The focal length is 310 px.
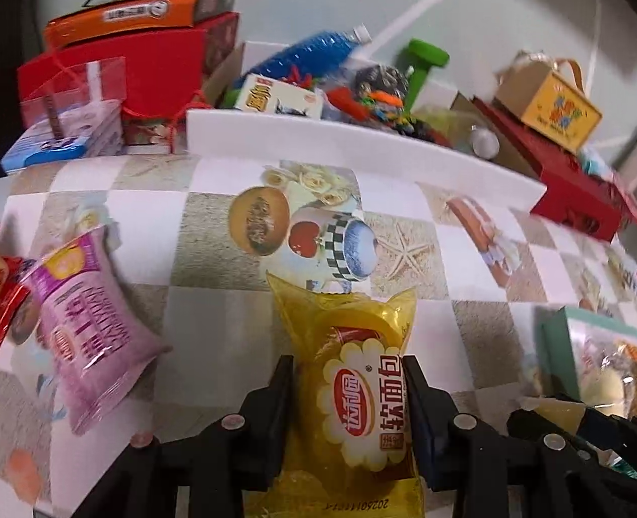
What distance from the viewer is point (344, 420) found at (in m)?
0.077

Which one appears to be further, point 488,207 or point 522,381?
point 488,207

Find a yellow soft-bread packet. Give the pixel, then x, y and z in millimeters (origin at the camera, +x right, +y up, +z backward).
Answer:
(351, 393), at (9, -37, -81)

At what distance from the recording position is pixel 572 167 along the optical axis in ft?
1.379

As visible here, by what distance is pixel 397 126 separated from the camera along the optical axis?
1.319 feet

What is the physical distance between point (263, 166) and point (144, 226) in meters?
0.097

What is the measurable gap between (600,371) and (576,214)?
38.1 cm

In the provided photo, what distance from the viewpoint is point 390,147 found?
26.4 cm

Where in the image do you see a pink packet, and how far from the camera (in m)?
(84, 327), 0.105 m

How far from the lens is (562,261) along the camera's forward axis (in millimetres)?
268

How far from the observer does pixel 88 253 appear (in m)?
0.131

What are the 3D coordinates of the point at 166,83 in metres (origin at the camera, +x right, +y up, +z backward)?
(-0.181, 0.207, -0.290)

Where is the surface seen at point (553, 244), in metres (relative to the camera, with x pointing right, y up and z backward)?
(0.264, 0.022, -0.279)

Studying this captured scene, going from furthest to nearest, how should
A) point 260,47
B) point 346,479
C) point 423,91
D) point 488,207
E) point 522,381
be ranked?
point 423,91, point 260,47, point 488,207, point 522,381, point 346,479

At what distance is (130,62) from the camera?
0.260m

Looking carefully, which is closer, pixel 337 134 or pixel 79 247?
pixel 79 247

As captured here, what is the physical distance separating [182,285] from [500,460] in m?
0.168

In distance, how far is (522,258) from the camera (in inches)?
9.73

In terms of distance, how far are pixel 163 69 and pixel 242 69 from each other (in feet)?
0.687
